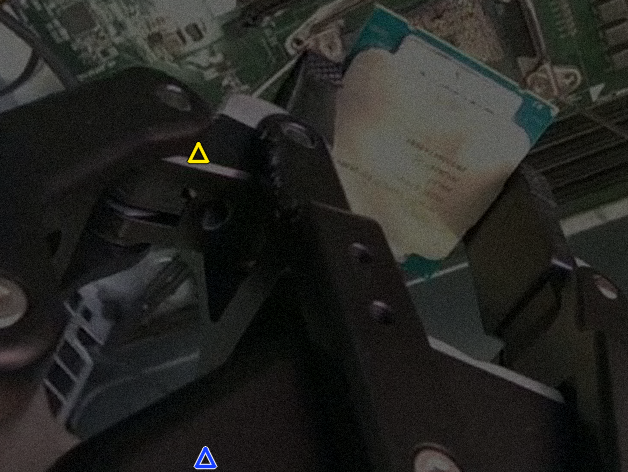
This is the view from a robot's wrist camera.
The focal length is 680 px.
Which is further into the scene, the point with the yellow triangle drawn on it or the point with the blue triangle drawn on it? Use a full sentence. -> Comparing the point with the blue triangle drawn on it and the point with the yellow triangle drawn on it, the more distant object is the point with the yellow triangle drawn on it.
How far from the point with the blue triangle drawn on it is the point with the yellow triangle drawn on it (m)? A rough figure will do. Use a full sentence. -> distance from the point with the yellow triangle drawn on it to the point with the blue triangle drawn on it is roughly 0.06 metres
